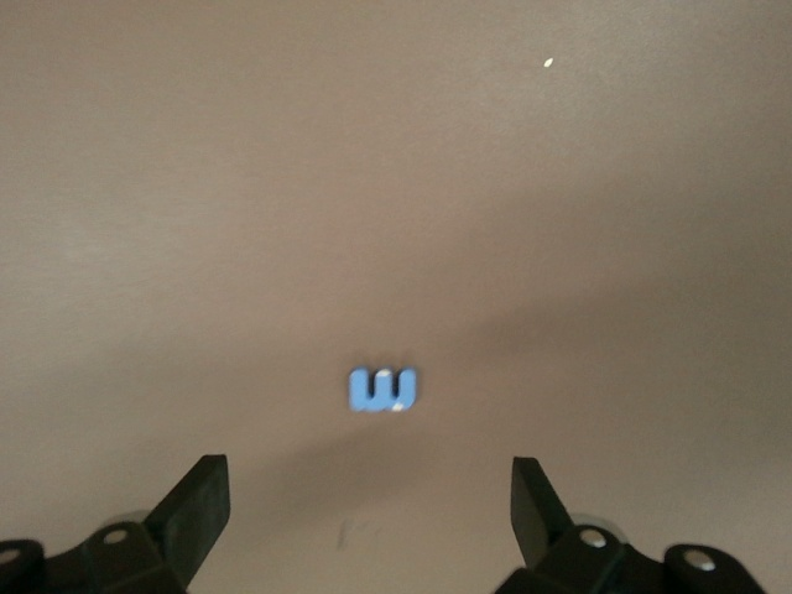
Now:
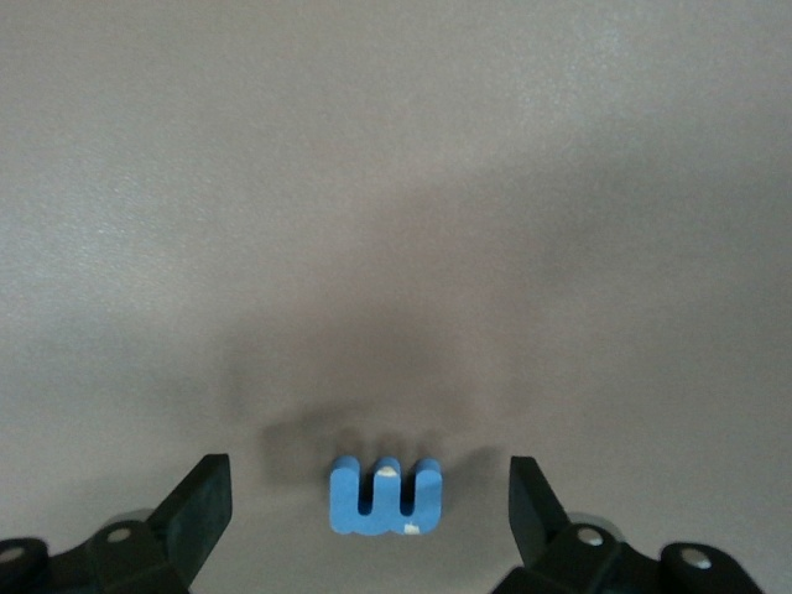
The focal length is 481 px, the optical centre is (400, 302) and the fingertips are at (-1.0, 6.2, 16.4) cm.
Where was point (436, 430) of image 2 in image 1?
[412, 349]
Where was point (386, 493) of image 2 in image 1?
[383, 387]
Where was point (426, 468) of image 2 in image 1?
[406, 370]
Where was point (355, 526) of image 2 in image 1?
[365, 405]
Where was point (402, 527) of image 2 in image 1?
[392, 406]
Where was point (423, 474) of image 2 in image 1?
[404, 373]
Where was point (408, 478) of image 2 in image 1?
[396, 377]
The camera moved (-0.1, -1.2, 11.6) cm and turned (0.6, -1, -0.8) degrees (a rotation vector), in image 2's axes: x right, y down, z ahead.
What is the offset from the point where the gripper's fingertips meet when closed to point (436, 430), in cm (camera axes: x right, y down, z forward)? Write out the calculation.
In image 1: (412, 349)
Lens distortion: small
With the camera's turn undone = (412, 349) rotated by (-0.6, 1, 0.8) degrees = (420, 354)
Disparity in y = 354 - 430 = -76 px
Pixels from centre = 354 - 302 = 52 px
Depth = (focal length * move down - pixels from centre * move ahead) / disparity = (481 * (-1.2) - 52 * 11.6) / (-76) = (-577.2 - 603.2) / (-76) = -1180.4 / (-76) = 15.5 cm
Right of the camera = (x - centre x) * depth / focal length = (436 - 400) * 15.5 / 481 = 1.2 cm
Down from the camera = (y - centre y) * depth / focal length = (430 - 302) * 15.5 / 481 = 4.1 cm
From the fingertips = (right, down, depth) - fingertips = (1.2, 4.1, 15.5) - (-1.0, 6.2, 16.4) = (2.2, -2.1, -0.9) cm
Between the fingers? no
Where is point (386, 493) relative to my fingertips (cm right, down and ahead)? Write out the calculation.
In image 1: (383, 387)
Lens distortion: small
With the camera's turn undone = (383, 387) rotated by (-0.6, 1, 0.8) degrees = (390, 392)
Disparity in y = 392 - 493 = -101 px
Pixels from centre = 392 - 302 = 90 px
Depth = (focal length * move down - pixels from centre * move ahead) / disparity = (481 * (-1.2) - 90 * 11.6) / (-101) = (-577.2 - 1044) / (-101) = -1621.2 / (-101) = 16.1 cm
Right of the camera = (x - centre x) * depth / focal length = (386 - 400) * 16.1 / 481 = -0.5 cm
Down from the camera = (y - centre y) * depth / focal length = (493 - 302) * 16.1 / 481 = 6.4 cm
From the fingertips = (right, down, depth) - fingertips = (-0.5, 6.4, 16.1) - (-1.0, 6.2, 16.4) = (0.5, 0.2, -0.3) cm
Between the fingers? yes
